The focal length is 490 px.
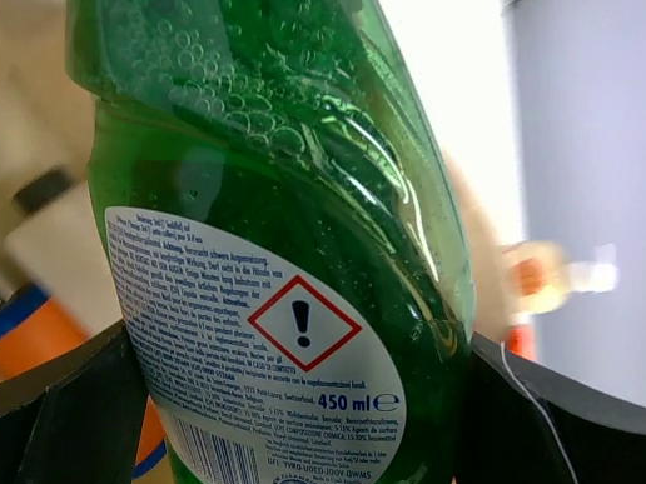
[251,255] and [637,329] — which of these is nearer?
[251,255]

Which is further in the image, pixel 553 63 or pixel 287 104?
pixel 553 63

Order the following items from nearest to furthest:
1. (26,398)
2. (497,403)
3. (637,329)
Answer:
(26,398)
(497,403)
(637,329)

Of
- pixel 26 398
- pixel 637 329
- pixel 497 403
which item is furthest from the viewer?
pixel 637 329

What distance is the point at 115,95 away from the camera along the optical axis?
0.084m

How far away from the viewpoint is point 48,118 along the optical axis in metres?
0.311

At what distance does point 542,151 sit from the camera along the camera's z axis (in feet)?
2.575

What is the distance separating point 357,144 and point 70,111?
11.76 inches

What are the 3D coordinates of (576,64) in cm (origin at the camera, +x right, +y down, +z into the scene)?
(37.3, -26.2, 74.1)

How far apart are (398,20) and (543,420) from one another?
559 mm

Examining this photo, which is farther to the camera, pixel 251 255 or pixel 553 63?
pixel 553 63

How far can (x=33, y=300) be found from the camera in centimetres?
26.9

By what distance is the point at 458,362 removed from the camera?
9.9 cm

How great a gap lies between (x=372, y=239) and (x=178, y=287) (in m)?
0.038

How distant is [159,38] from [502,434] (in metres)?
0.098

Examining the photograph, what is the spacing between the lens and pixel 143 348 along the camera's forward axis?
0.105m

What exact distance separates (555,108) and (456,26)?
0.780ft

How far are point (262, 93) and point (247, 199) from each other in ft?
0.058

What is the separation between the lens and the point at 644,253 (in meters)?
0.685

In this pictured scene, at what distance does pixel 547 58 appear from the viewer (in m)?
0.772

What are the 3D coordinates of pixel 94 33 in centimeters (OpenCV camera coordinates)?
(-3.9, -3.6, 8.3)

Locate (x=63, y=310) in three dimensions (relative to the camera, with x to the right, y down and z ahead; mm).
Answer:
(-153, 40, 278)

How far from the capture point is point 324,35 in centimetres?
8.1
